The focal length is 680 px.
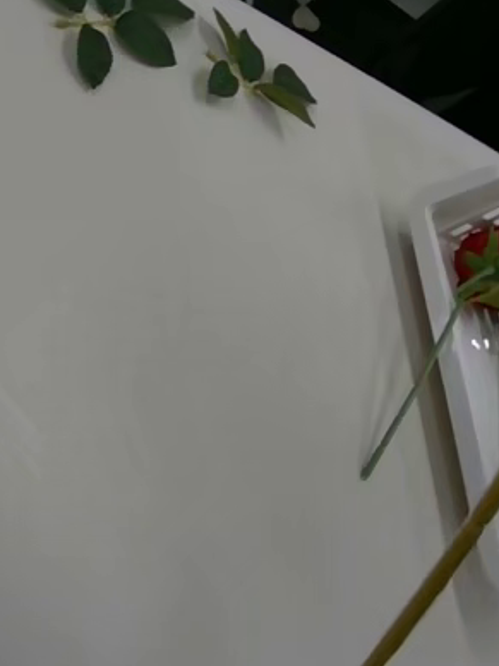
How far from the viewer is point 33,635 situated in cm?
30.4

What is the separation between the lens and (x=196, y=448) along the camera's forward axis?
1.320 ft

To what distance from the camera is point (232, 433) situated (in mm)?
427

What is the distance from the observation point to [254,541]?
417 mm

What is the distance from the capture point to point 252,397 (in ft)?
1.475

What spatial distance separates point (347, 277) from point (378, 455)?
151mm

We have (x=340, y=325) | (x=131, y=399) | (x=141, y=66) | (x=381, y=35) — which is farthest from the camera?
(x=381, y=35)

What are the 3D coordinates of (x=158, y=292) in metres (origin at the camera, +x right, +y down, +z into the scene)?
(-0.056, -0.025, 0.413)

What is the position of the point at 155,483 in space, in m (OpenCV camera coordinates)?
(-0.052, 0.081, 0.374)

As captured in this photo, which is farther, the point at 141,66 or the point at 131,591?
the point at 141,66

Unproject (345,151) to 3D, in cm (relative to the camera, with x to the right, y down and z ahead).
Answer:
(9.2, -17.5, 63.9)

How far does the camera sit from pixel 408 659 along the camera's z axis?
497mm

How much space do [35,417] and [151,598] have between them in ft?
0.364

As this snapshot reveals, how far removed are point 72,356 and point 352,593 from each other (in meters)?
0.257

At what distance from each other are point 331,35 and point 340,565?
2262 mm

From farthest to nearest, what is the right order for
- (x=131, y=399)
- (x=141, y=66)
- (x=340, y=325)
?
(x=340, y=325), (x=141, y=66), (x=131, y=399)

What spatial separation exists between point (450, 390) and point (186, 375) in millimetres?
289

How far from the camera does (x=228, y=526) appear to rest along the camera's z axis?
0.405m

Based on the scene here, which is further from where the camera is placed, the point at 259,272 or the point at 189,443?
the point at 259,272

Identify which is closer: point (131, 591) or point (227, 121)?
point (131, 591)

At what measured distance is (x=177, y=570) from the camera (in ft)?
1.213

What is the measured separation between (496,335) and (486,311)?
0.030 meters

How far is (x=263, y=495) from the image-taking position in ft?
1.417
